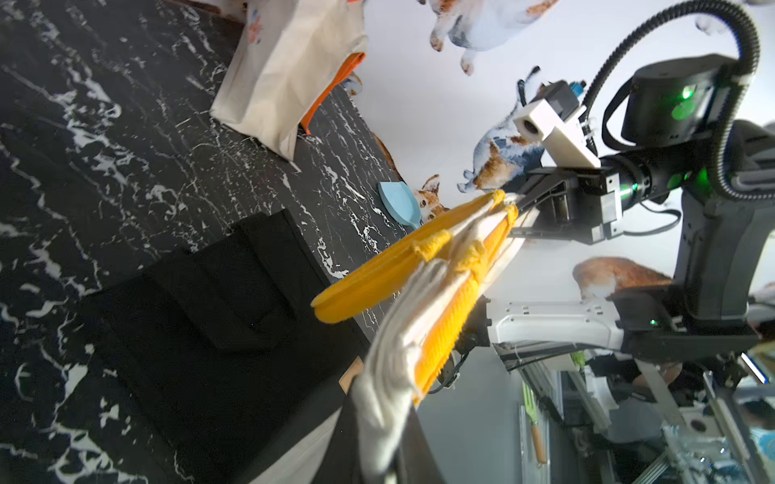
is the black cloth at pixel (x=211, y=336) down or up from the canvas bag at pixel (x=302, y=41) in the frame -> down
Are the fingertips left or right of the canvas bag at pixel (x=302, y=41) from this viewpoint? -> right
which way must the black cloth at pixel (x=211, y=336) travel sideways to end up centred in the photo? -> right
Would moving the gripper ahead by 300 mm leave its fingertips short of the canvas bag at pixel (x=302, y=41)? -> yes
